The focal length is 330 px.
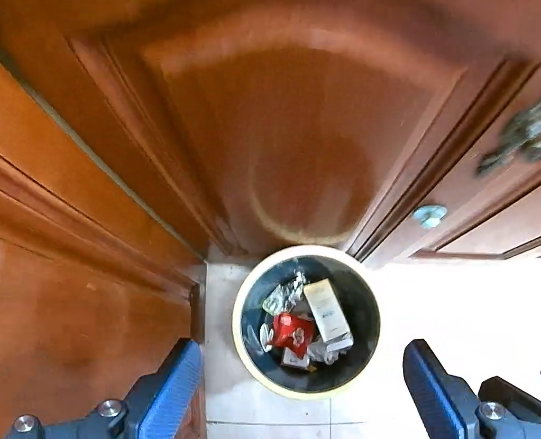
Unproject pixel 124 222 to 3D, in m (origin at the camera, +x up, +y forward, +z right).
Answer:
(0.001, 0.331, -0.160)

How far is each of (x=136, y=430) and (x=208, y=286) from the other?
663 mm

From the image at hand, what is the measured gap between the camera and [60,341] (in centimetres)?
20.4

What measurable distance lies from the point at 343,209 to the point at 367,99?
0.660 ft

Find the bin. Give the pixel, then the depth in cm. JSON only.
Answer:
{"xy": [247, 362], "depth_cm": 44.8}

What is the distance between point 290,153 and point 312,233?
0.226 meters

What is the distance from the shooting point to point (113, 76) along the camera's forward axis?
0.179 meters

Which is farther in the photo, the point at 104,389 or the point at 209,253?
the point at 209,253

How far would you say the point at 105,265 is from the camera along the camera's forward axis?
0.294 metres

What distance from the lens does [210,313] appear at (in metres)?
0.693

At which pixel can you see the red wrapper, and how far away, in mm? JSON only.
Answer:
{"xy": [292, 331], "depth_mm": 608}

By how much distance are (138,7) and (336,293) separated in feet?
1.936

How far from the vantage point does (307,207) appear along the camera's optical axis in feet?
1.281

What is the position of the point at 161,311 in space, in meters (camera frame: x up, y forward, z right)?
(-0.128, 0.433, -0.158)

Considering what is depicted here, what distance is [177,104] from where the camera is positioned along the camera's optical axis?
0.215 meters

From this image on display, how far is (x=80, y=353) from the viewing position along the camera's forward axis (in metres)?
0.227

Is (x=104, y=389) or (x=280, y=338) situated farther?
(x=280, y=338)

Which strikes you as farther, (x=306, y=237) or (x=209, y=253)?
(x=209, y=253)

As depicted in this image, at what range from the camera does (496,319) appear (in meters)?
0.661
